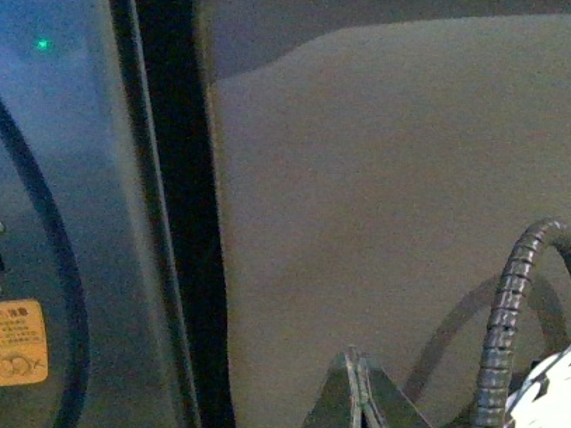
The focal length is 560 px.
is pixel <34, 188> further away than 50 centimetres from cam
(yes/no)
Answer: No.
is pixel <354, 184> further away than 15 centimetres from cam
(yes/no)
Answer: Yes.
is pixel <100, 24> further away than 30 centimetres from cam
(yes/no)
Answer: No.
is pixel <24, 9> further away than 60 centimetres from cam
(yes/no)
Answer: No.
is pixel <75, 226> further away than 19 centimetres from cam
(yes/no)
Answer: Yes.
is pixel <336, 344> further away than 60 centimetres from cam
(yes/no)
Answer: No.
